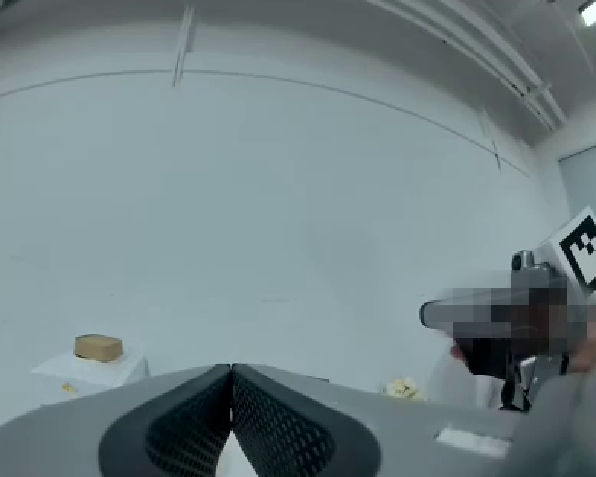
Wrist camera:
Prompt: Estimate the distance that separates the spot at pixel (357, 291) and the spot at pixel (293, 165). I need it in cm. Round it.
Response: Approximately 64 centimetres.

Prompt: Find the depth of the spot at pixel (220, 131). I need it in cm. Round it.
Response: About 95 centimetres.

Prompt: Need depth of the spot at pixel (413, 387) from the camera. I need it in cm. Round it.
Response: Roughly 54 centimetres.

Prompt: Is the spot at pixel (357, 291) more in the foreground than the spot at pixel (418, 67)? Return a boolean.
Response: True

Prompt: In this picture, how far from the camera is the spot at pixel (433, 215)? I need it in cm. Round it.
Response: 132 centimetres from the camera.

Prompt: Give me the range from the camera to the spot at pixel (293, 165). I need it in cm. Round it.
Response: It's 104 centimetres away.

